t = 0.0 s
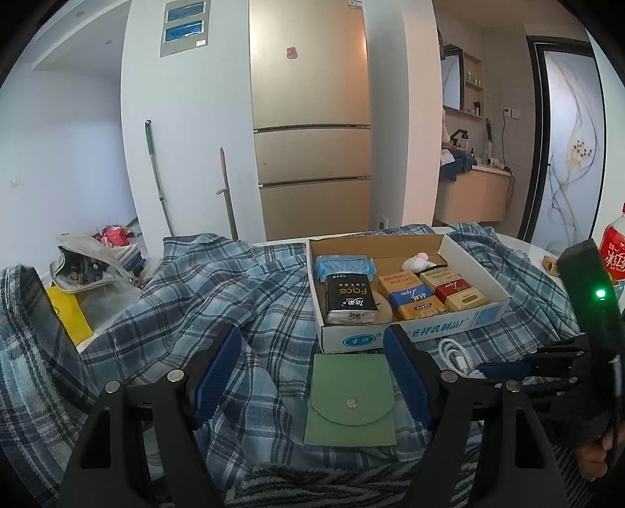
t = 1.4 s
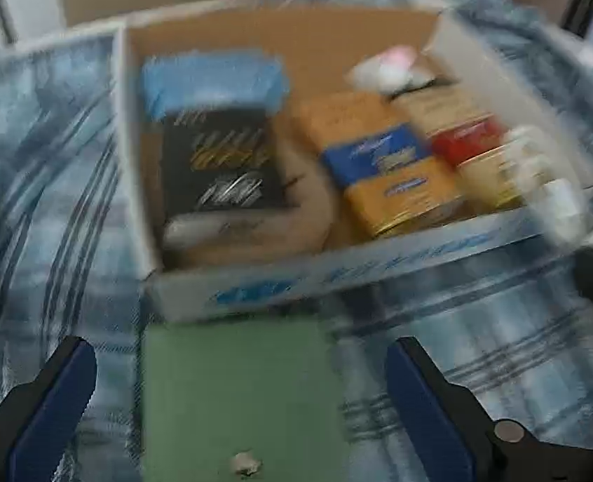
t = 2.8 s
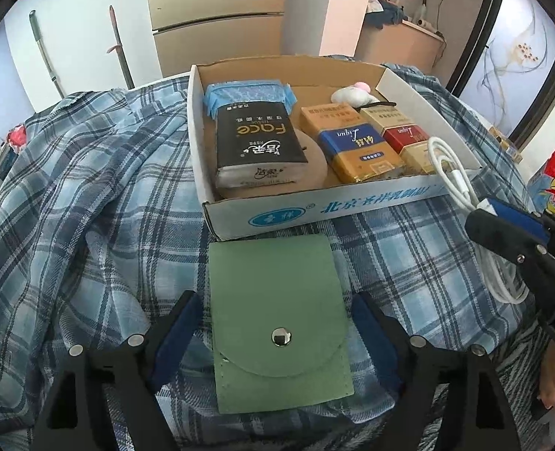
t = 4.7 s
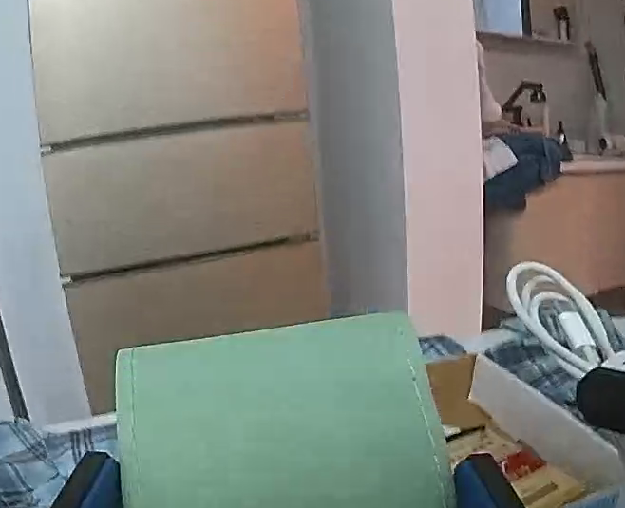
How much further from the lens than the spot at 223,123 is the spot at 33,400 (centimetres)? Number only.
41.6
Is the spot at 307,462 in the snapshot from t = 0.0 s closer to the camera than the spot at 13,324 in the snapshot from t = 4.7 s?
yep
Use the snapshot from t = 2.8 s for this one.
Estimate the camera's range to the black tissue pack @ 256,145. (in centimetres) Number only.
12.1
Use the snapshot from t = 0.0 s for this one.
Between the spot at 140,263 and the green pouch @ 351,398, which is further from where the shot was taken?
spot at 140,263
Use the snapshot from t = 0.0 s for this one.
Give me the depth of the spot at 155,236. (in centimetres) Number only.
146.9
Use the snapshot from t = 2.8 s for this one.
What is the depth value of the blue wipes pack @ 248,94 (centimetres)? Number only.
18.2
